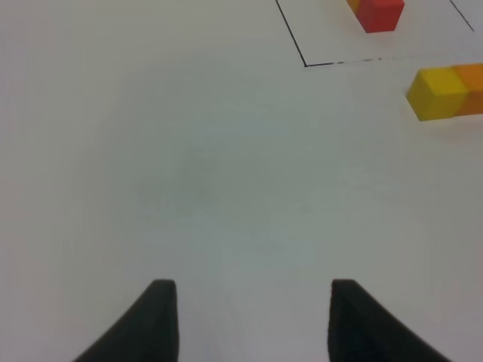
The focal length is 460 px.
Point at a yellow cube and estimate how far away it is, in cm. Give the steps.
Pixel: (436, 94)
Edge pixels: (407, 95), (468, 91)
Apparent size = √((468 - 407)² + (95 - 91)²) = 61 px
Real size ≈ 6.4 cm
Distance from the camera = focal length × real size / apparent size = 460 × 6.4 / 61 = 48.3 cm
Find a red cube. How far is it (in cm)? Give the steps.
Pixel: (378, 15)
Edge pixels: (357, 16), (399, 16)
Apparent size = 399 - 357 = 42 px
Real size ≈ 5.4 cm
Distance from the camera = focal length × real size / apparent size = 460 × 5.4 / 42 = 59.1 cm
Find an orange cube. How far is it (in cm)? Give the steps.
Pixel: (470, 73)
Edge pixels: (467, 65), (470, 114)
Apparent size = √((470 - 467)² + (114 - 65)²) = 49 px
Real size ≈ 5.2 cm
Distance from the camera = focal length × real size / apparent size = 460 × 5.2 / 49 = 48.8 cm
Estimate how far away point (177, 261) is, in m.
0.37
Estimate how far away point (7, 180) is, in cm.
40.6
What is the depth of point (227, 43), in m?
0.56
